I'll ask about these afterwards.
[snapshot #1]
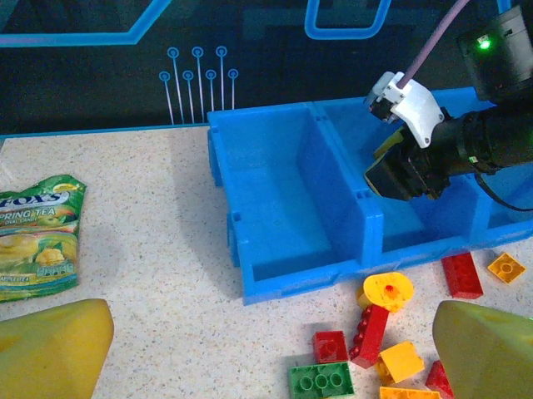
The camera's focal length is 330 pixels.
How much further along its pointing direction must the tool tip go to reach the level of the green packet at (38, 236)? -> Roughly 25.8 cm
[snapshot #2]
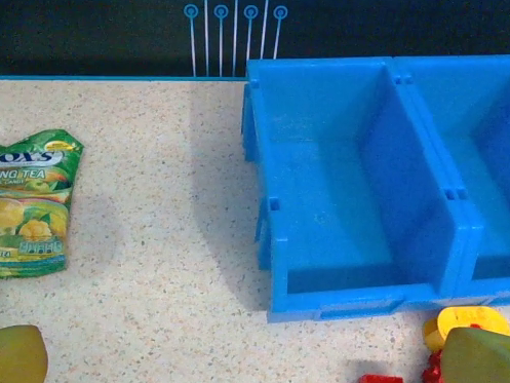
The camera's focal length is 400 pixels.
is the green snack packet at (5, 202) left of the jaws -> Yes
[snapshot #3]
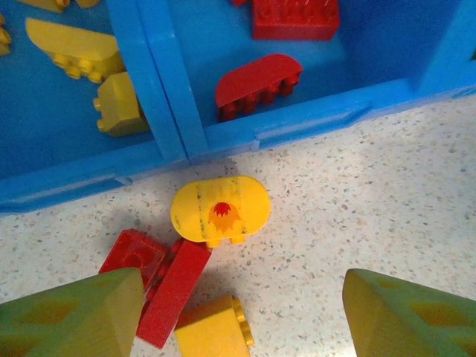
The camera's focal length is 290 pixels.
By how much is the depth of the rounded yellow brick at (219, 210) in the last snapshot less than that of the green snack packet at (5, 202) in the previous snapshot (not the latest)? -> 21.1 cm
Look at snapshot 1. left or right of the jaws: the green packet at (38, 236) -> Left
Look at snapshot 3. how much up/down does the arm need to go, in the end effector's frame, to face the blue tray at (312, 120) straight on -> Up 2.7 cm
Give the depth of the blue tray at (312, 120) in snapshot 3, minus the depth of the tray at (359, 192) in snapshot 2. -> -28.1 cm
